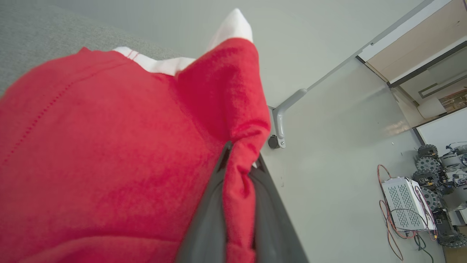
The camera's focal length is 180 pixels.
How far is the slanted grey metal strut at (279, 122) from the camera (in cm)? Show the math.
Real size ≈ 25.4 cm
Edge pixels: (270, 147), (289, 96)
Apparent size = √((289 − 270)² + (147 − 96)²) = 54 px
Depth = focal length × real size / apparent size = 180 × 25.4 / 54 = 84.7 cm
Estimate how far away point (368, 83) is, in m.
2.42
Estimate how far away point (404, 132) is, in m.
2.28
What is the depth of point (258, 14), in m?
0.47
